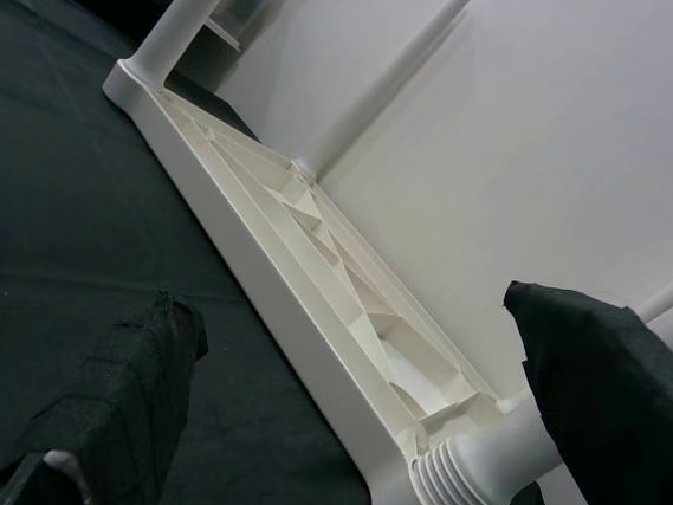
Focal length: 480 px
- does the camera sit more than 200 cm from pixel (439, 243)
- no
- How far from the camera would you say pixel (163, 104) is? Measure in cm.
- 47.6 cm
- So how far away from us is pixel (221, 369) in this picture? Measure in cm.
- 27.3 cm
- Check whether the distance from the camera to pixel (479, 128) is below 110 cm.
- yes
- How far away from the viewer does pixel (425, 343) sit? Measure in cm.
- 55.8 cm
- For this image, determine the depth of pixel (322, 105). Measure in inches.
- 31.3 in
